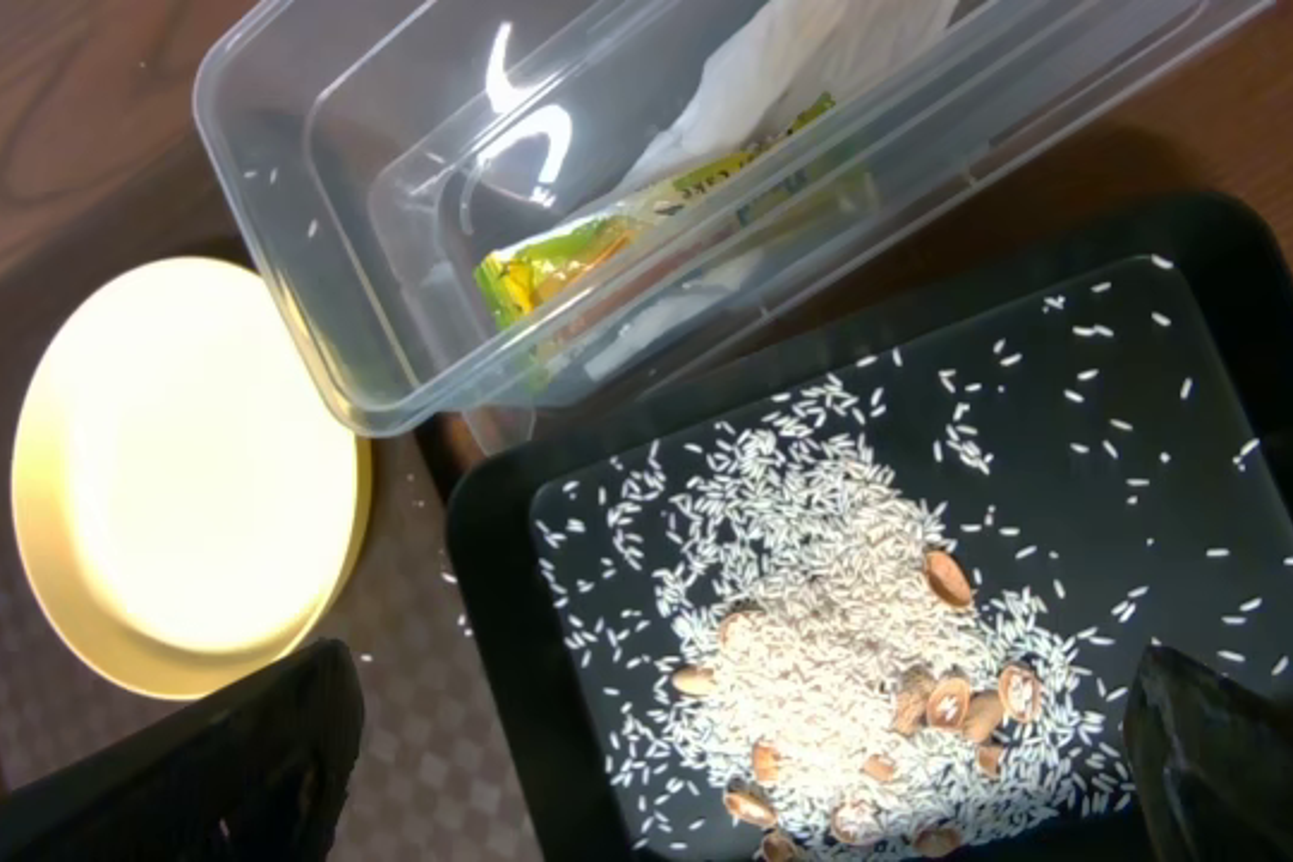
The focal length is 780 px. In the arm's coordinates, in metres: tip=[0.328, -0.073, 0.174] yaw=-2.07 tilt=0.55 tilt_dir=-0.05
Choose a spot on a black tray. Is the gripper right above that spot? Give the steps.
Black tray: at (1200, 231)
Going straight down, the gripper lands at: (868, 559)
Gap right in the image ≈ 0.099 m
Gap up in the image ≈ 0.101 m
Image right, in the arm's axes = (cos(yaw), sin(yaw)) = (cos(-2.07), sin(-2.07)) = (-0.479, -0.878)
Image up, in the arm's axes = (-sin(yaw), cos(yaw)) = (0.878, -0.479)
Move = gap right · image right + gap up · image up = 0.099 · (-0.479, -0.878) + 0.101 · (0.878, -0.479) = (0.041, -0.135) m
New position = tip + move = (0.328, -0.073) + (0.041, -0.135) = (0.369, -0.208) m
Length of the move = √(0.041² + (-0.135)²) = 0.141 m
Lined up (within 0.02 m)? 0.141 ≥ 0.02, so no
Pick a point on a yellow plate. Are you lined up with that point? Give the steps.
Yellow plate: at (190, 465)
Going straight down, the gripper lands at: (868, 559)
Gap right in the image ≈ -0.299 m
Gap up in the image ≈ 0.031 m
Image right, in the arm's axes = (cos(yaw), sin(yaw)) = (cos(-2.07), sin(-2.07)) = (-0.479, -0.878)
Image up, in the arm's axes = (-sin(yaw), cos(yaw)) = (0.878, -0.479)
Move = gap right · image right + gap up · image up = -0.299 · (-0.479, -0.878) + 0.031 · (0.878, -0.479) = (0.170, 0.248) m
New position = tip + move = (0.328, -0.073) + (0.170, 0.248) = (0.498, 0.175) m
Length of the move = √(0.170² + 0.248²) = 0.301 m
Lined up (within 0.02 m)? 0.301 ≥ 0.02, so no
